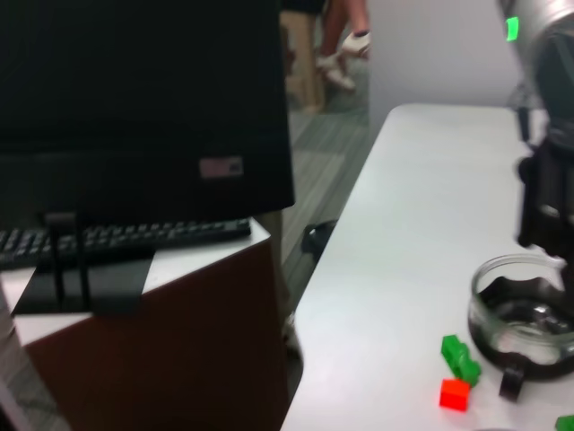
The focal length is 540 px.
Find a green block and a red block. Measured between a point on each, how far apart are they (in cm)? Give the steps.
Green block: at (459, 358), depth ≈ 34.4 cm
Red block: at (455, 393), depth ≈ 32.3 cm
Gap in the image plane ≈ 1.8 cm
Depth gap = 34.4 − 32.3 = 2.1 cm
Distance = √(gap in the image plane² + depth gap²) = √(1.8² + 2.1²) = 2.8 cm
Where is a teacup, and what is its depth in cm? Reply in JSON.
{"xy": [528, 314], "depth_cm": 36.7}
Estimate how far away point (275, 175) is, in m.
0.68
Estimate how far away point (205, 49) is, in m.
0.60
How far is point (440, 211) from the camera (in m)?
0.49
